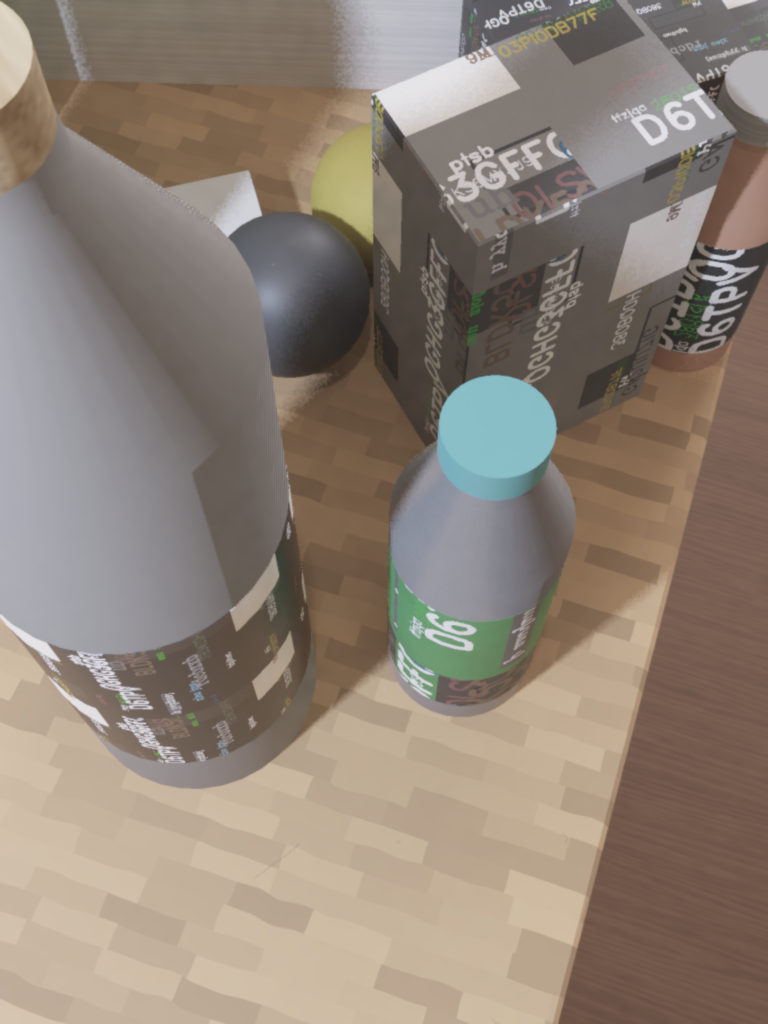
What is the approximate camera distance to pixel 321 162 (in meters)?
0.520

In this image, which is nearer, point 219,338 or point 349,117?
point 219,338

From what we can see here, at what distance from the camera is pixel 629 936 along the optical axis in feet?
4.073

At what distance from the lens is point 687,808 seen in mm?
1295

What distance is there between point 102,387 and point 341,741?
25.9 centimetres

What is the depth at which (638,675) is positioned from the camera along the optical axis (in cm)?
47.4

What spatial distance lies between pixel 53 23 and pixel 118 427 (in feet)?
1.321

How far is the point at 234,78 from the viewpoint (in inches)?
23.37

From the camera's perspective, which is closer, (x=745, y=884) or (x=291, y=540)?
(x=291, y=540)

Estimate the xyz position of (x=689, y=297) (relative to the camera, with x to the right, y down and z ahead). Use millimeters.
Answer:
(119, -83, 483)

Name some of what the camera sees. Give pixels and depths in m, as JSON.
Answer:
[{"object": "box", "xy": [538, 213], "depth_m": 0.366}]

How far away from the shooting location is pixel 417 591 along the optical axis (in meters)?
0.370

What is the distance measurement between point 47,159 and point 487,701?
0.294 metres

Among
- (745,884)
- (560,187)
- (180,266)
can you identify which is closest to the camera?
(180,266)

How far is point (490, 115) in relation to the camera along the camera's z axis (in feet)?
1.253

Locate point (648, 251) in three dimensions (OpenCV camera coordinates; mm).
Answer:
(89, -88, 419)

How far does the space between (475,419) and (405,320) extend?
0.150m

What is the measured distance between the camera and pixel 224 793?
45.5 cm
